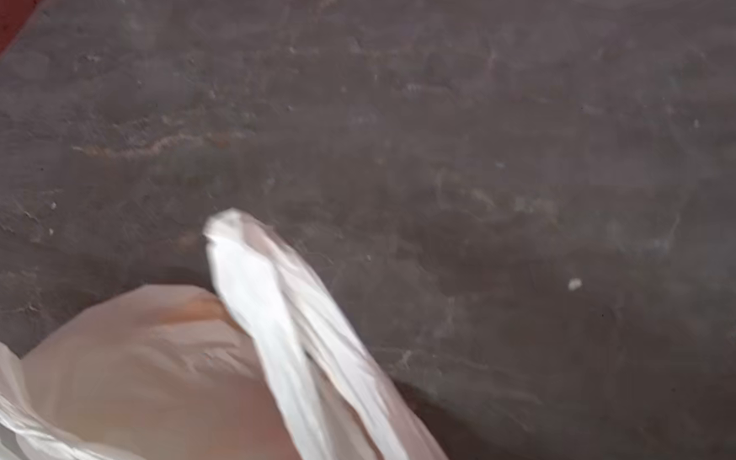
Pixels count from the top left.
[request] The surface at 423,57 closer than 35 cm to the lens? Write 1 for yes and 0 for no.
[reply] 0
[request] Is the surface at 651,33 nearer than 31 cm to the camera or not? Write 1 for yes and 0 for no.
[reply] 0
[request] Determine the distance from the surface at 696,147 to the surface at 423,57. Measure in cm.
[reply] 19.4
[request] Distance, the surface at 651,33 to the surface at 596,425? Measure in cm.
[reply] 27.4
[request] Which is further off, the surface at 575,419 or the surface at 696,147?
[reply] surface at 696,147
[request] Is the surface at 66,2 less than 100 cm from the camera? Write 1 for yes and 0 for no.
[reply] 1
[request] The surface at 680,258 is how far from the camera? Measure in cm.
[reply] 39.5
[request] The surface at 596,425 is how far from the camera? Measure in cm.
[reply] 34.4
